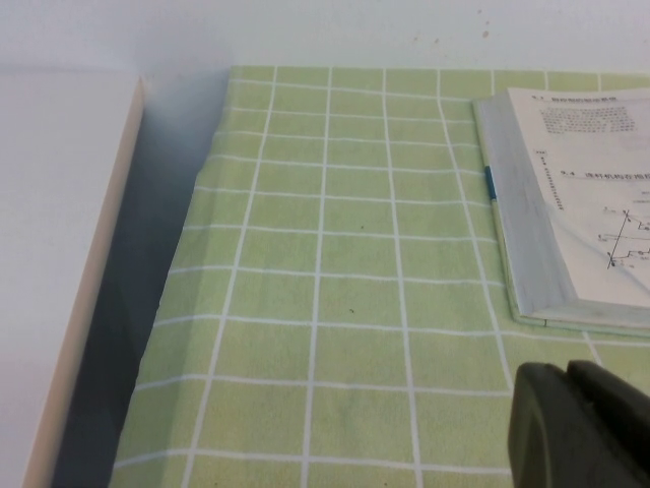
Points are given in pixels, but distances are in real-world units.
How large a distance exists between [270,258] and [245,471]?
14.5 centimetres

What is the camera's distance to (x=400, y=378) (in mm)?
317

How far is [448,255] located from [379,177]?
97mm

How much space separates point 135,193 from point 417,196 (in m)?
0.36

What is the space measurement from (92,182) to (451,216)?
0.26 metres

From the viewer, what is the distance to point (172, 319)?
0.35 metres

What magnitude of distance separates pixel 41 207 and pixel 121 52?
0.21 meters

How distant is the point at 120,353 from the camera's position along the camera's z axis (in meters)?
0.77

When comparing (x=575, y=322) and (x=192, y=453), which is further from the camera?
(x=575, y=322)

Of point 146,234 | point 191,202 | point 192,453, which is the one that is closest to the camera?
point 192,453

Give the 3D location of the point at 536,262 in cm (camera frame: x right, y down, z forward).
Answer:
(12.9, 0.6, 37.0)

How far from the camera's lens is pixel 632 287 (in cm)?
34.4

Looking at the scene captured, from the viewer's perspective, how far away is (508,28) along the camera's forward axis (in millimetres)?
568

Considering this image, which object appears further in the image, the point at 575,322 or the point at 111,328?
the point at 111,328

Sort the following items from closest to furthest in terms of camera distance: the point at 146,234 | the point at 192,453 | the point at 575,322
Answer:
the point at 192,453 < the point at 575,322 < the point at 146,234

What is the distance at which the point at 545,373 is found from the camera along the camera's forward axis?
0.10 m

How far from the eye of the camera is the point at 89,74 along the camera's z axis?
57.9 cm

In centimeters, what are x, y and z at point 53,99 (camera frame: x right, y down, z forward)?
(-23.4, -13.4, 54.0)

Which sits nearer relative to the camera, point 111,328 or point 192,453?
point 192,453

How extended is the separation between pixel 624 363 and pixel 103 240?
323mm

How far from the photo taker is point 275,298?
0.36 meters

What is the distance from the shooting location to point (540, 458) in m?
0.09

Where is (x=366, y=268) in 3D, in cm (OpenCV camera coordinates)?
(2.8, 1.0, 38.1)
